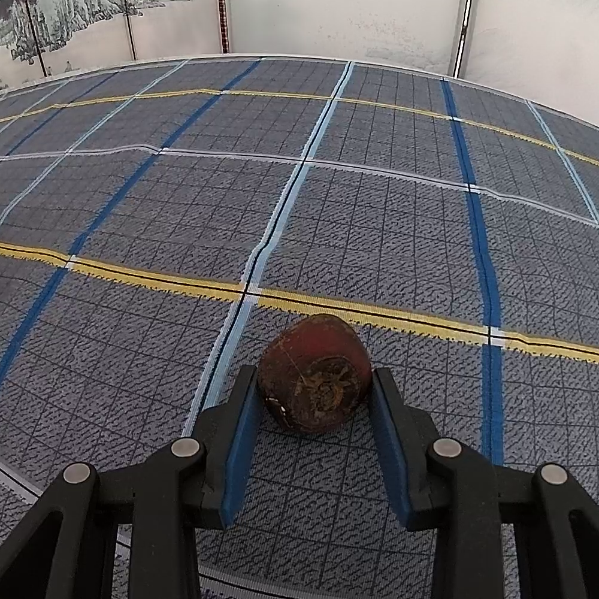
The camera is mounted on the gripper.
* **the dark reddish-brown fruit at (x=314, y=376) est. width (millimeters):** 34
